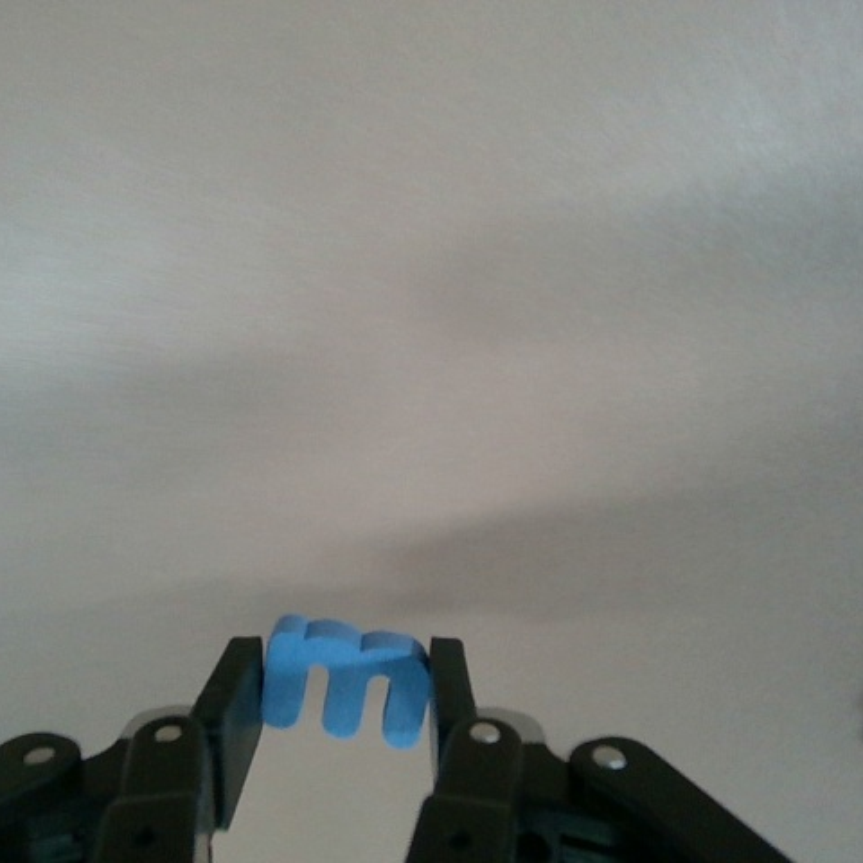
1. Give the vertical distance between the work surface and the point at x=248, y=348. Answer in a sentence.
It's 0.0 cm up.
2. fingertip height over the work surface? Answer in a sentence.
The tips are 4.6 cm up.
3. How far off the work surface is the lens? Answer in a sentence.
The camera is at 19.0 cm.
